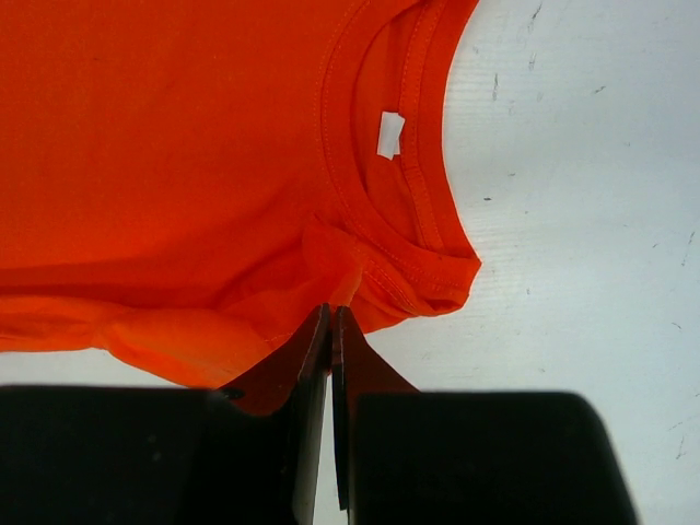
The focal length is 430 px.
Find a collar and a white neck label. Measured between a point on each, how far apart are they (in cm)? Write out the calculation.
Collar: at (410, 257), depth ≈ 28.9 cm
White neck label: at (389, 133), depth ≈ 25.8 cm
Gap across the image ≈ 7.5 cm
Depth gap = 28.9 - 25.8 = 3.1 cm
Straight-line distance = √(gap across the image² + depth gap²) = √(7.5² + 3.1²) = 8.1 cm
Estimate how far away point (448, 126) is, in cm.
26.9
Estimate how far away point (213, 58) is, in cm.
26.0
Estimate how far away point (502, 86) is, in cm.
26.1
